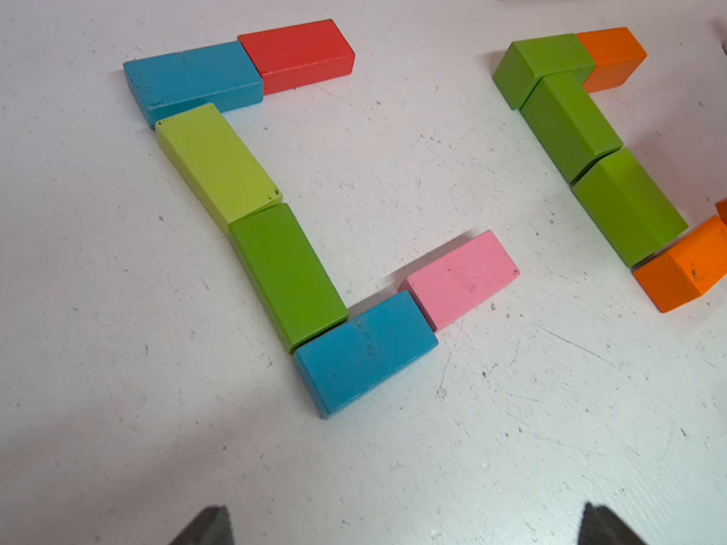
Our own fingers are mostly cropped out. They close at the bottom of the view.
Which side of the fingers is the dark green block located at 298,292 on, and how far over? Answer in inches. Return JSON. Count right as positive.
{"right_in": -1.8}

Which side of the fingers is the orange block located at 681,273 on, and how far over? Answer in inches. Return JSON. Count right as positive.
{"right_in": 6.3}

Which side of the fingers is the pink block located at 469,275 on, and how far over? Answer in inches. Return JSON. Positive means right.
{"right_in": 1.4}

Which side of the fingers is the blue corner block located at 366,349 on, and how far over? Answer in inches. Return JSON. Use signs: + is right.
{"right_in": -0.6}

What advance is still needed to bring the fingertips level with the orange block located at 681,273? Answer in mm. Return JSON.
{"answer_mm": 172}

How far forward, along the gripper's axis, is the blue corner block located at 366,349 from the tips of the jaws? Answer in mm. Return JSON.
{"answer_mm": 101}

